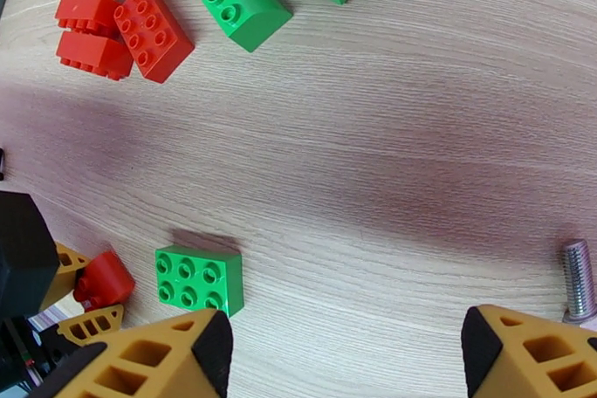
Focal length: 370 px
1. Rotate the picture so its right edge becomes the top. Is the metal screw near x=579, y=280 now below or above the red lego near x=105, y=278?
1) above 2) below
1
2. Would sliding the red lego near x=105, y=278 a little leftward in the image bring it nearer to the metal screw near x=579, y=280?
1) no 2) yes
1
